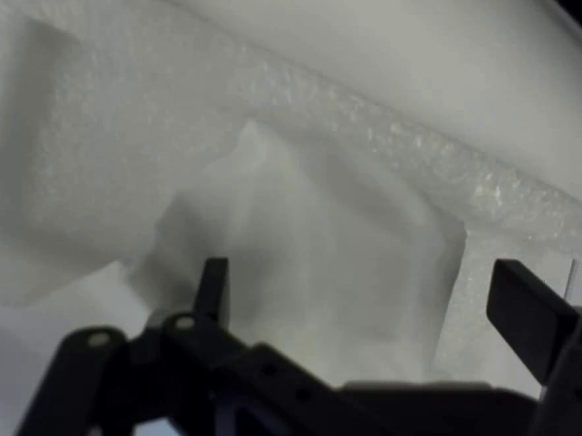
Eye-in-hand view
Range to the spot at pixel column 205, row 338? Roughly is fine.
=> 11 centimeters
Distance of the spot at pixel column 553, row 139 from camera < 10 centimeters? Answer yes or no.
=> no
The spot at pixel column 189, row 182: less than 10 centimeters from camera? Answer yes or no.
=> no
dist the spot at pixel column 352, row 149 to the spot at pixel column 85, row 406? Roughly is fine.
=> 13 centimeters
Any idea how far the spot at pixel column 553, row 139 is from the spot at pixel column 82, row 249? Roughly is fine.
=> 19 centimeters
